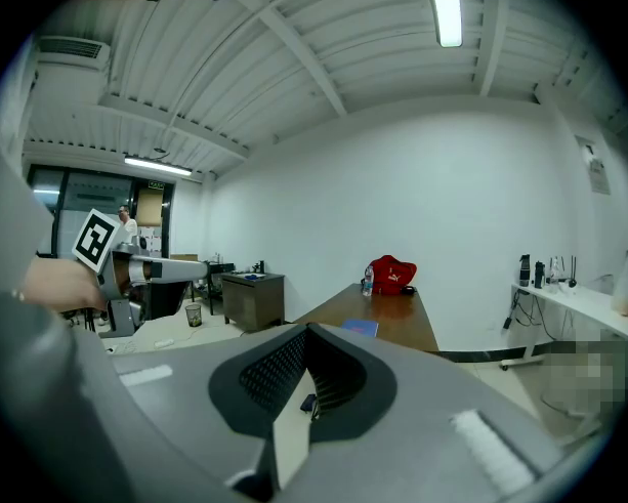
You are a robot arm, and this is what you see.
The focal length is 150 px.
Camera distance of the notebook located at (361, 328)?
Answer: Approximately 1.9 feet.
In terms of distance from the camera, does point (241, 152) exceed point (173, 235)?
Answer: No.
Camera distance of point (388, 191)?
Answer: Approximately 4.3 feet.
Tell me how far it is between the notebook located at (361, 328) and point (205, 129).
Answer: Approximately 9.9 feet.
